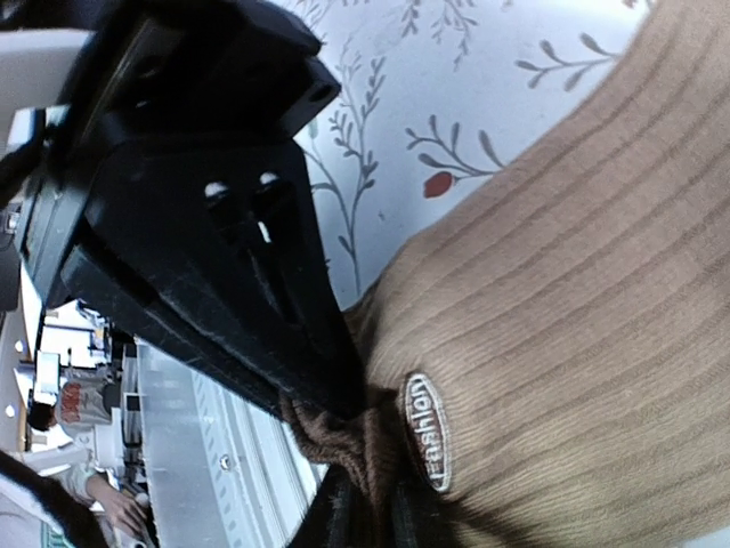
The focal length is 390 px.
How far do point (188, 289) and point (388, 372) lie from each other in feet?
0.158

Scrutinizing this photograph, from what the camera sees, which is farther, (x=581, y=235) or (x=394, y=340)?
(x=394, y=340)

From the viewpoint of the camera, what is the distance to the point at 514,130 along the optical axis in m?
0.084

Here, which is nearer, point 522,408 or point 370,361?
point 522,408

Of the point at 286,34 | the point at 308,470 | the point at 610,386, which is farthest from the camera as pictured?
the point at 308,470

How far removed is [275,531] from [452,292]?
5.74 inches

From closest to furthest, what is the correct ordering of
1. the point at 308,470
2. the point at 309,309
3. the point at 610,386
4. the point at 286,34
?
the point at 610,386 < the point at 286,34 < the point at 309,309 < the point at 308,470

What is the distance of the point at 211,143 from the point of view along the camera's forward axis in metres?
0.075

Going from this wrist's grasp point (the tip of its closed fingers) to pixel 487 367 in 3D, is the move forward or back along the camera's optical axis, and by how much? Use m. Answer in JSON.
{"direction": "back", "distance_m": 0.023}

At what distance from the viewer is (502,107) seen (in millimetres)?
87

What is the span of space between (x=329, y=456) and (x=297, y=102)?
0.293 ft

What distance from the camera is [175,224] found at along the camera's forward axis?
0.064 meters

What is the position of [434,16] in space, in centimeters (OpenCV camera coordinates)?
(2.3, -8.6, 11.1)

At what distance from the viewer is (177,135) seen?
6.8cm

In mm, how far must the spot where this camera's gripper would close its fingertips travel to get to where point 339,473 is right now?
18

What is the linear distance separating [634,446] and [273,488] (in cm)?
15.2

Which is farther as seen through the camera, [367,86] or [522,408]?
[367,86]

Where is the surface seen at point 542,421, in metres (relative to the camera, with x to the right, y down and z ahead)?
(0.031, 0.027, 0.061)

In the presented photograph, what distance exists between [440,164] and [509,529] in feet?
0.294

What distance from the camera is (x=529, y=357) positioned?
0.214ft

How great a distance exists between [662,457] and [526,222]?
0.163 ft

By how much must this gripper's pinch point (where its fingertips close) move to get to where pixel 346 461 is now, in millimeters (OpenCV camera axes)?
(-6, -9, -12)

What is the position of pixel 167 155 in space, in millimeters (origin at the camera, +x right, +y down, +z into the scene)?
(-37, -21, 63)

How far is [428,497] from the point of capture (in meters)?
0.070

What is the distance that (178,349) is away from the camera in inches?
3.29

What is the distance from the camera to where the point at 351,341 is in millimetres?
103

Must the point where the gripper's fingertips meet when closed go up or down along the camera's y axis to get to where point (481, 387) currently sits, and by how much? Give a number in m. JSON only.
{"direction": "up", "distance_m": 0.030}
